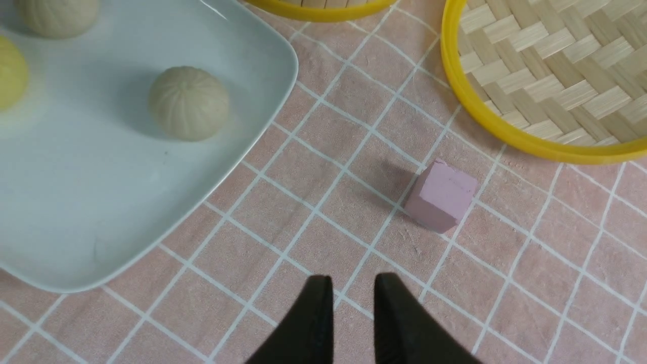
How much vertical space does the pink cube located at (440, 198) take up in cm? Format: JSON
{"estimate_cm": 3.4}
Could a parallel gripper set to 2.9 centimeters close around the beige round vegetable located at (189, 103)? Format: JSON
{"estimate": false}
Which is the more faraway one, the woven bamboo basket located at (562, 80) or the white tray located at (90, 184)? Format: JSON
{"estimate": "woven bamboo basket"}
